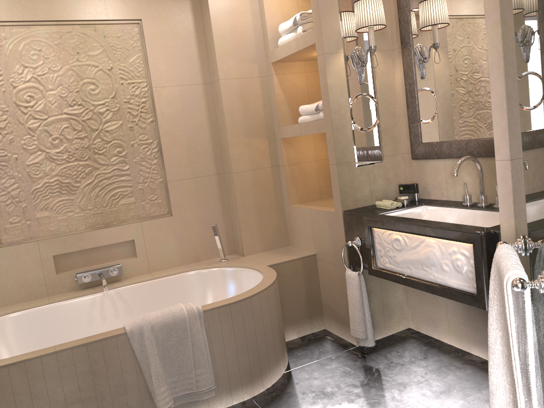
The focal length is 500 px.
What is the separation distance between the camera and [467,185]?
107 inches

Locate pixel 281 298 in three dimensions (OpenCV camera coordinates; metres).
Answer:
(0.06, 0.62, 3.25)

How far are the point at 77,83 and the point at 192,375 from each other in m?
1.96

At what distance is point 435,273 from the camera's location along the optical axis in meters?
2.30

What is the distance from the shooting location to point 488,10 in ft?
5.08

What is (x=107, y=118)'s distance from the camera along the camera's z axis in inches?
128

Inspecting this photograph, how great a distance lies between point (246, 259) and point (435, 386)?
1.48 meters

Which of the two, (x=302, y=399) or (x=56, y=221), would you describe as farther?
(x=56, y=221)

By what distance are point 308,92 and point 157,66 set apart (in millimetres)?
1071

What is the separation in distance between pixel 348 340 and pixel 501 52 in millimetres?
2111

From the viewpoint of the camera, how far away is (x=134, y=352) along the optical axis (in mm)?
2334

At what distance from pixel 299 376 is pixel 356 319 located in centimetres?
45

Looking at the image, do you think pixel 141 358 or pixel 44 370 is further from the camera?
pixel 141 358

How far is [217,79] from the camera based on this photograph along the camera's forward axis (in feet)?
11.1

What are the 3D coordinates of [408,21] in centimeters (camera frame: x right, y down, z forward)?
(78, -105, 285)

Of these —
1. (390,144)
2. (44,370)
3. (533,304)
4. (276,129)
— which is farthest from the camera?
(276,129)

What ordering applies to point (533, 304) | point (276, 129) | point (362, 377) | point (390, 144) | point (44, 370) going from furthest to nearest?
point (276, 129) → point (390, 144) → point (362, 377) → point (44, 370) → point (533, 304)

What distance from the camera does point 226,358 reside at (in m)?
2.54

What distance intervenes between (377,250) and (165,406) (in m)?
1.31

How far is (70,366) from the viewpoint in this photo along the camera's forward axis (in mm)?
2215

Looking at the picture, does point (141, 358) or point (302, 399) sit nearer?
point (141, 358)

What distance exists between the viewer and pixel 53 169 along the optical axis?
10.3ft

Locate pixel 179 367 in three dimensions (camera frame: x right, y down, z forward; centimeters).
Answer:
(-45, 79, 239)
